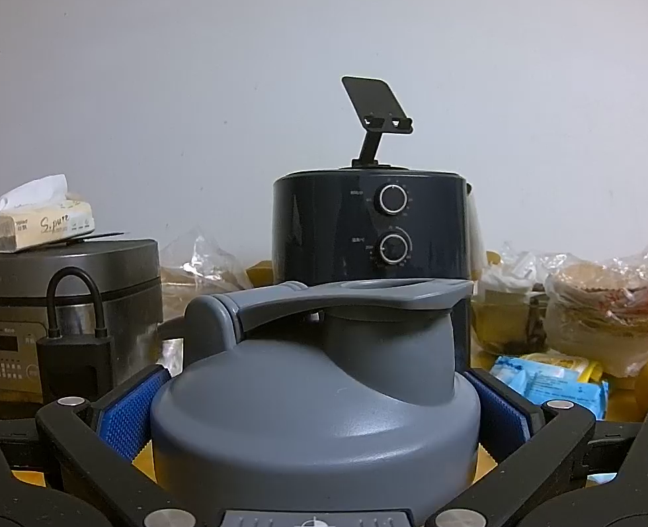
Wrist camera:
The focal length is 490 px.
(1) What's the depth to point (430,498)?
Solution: 9.7 centimetres
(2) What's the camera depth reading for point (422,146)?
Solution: 105.2 centimetres
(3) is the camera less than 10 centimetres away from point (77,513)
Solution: yep
